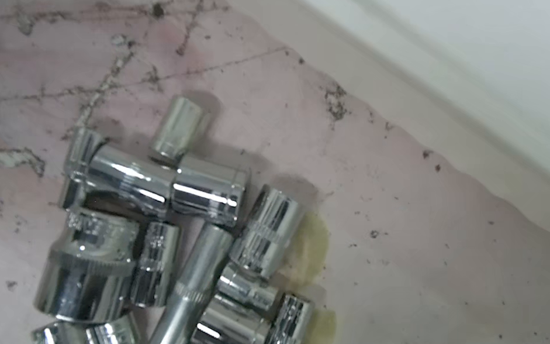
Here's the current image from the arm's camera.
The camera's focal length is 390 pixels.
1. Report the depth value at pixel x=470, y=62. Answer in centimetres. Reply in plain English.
The distance between the lens and pixel x=470, y=62 is 14.5cm.
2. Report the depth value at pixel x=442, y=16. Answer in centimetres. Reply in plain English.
The distance between the lens and pixel x=442, y=16 is 14.7cm.
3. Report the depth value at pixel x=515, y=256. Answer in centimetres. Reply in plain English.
The distance between the lens and pixel x=515, y=256 is 13.9cm.
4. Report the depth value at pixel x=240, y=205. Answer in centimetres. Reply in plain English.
The distance between the lens and pixel x=240, y=205 is 13.0cm.
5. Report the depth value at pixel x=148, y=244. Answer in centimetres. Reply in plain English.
The distance between the lens and pixel x=148, y=244 is 13.4cm.
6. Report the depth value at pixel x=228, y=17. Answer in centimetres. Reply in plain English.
The distance between the lens and pixel x=228, y=17 is 15.3cm.
